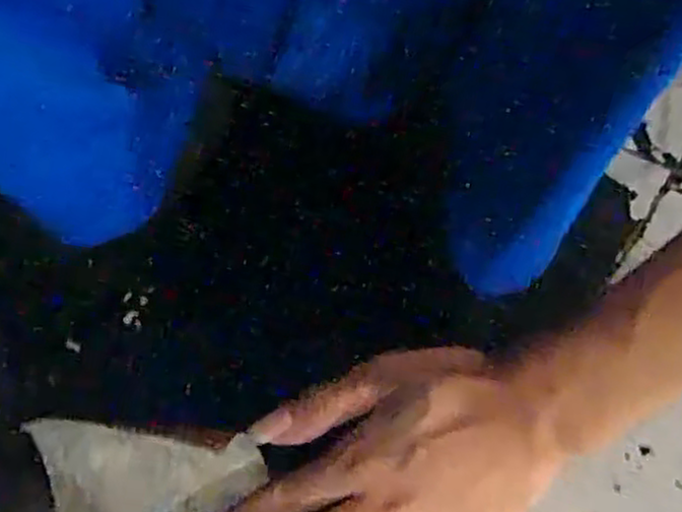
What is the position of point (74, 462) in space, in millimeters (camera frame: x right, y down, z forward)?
(-124, 96, 336)

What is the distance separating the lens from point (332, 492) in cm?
31.2

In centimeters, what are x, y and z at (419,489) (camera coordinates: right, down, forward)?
(3.3, 9.7, 30.5)

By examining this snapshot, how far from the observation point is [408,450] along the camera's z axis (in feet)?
1.011

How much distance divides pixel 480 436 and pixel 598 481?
0.300ft

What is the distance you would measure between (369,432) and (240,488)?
6.9 cm

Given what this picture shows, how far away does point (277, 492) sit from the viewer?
32.3 centimetres

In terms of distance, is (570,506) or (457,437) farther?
(570,506)

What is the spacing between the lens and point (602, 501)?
1.169 ft

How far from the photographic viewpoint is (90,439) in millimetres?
339

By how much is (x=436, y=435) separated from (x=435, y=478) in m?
0.019

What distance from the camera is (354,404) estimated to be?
0.323 m

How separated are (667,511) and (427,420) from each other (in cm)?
14.1

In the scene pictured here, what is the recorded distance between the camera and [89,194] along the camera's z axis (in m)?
0.336

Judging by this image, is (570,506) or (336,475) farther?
(570,506)

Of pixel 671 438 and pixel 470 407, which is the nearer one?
pixel 470 407

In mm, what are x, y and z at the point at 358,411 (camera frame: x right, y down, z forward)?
(8, 68, 321)

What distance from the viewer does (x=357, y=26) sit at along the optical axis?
31.4cm

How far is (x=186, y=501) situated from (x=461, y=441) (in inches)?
5.11

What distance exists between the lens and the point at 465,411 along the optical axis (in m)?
0.311

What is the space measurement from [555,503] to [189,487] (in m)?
0.174
